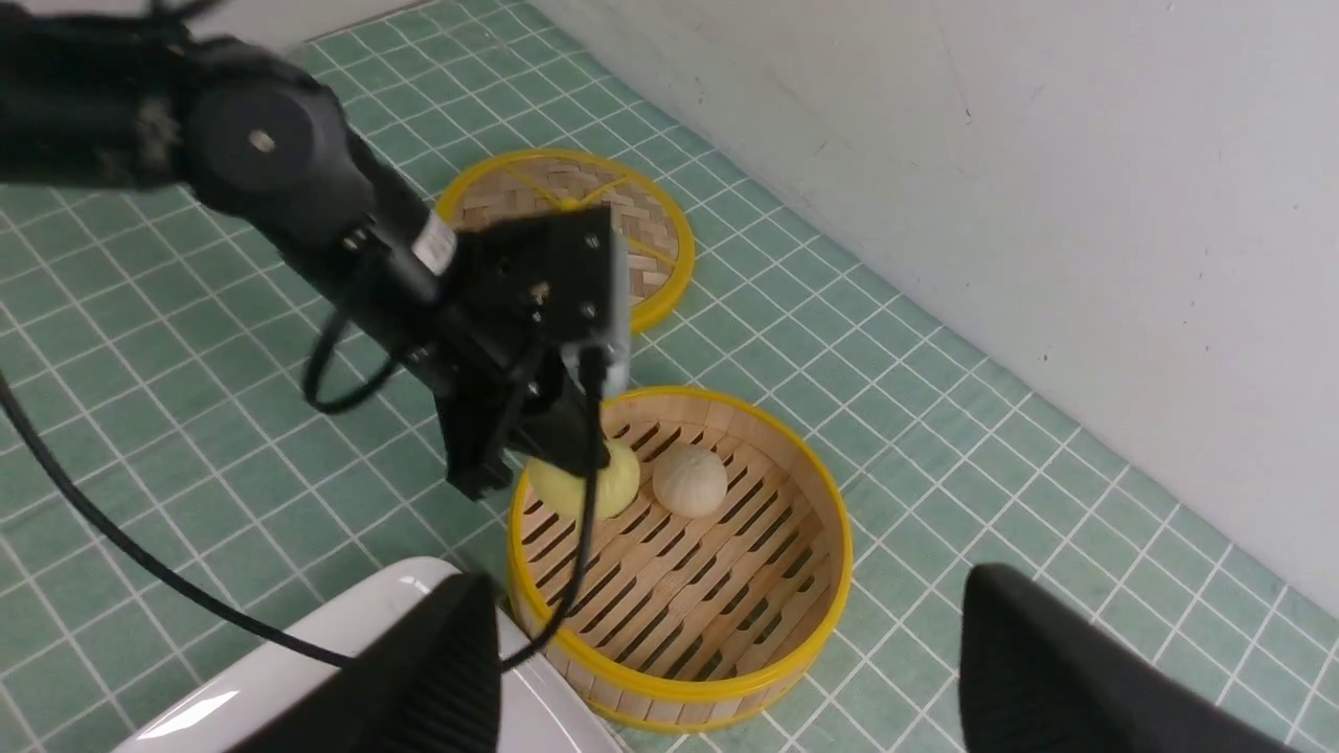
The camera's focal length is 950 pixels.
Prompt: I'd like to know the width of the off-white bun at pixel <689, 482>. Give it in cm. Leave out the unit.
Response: 5.1

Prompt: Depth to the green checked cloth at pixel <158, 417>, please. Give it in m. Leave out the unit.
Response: 0.666

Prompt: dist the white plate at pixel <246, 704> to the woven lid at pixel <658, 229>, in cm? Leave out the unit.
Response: 49.0

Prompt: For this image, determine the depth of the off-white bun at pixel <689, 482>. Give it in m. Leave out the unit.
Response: 0.635

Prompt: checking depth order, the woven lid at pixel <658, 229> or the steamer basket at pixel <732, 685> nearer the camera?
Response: steamer basket

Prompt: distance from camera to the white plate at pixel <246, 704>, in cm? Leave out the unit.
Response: 55.0

